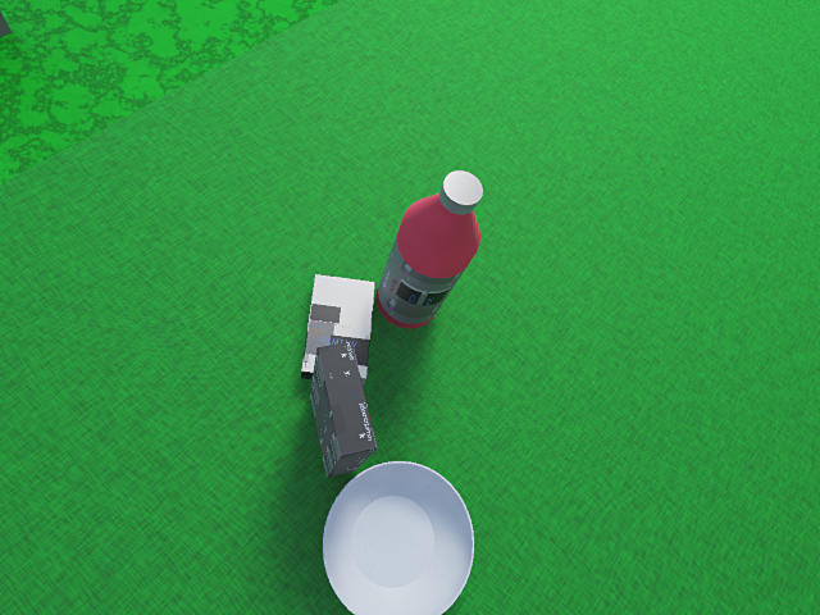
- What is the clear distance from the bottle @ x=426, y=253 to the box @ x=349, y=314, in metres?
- 0.005 meters.
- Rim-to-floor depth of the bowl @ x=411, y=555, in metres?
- 0.033 meters.
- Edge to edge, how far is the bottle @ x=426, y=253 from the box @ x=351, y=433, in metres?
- 0.089 meters.
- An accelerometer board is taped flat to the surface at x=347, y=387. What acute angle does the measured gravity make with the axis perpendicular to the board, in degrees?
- 0°.
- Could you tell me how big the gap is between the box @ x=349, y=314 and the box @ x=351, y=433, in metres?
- 0.005 meters.
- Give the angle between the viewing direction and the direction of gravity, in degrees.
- 26°.
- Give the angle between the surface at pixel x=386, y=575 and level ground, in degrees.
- 0°.
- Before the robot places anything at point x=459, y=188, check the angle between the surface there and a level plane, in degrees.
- 0°.
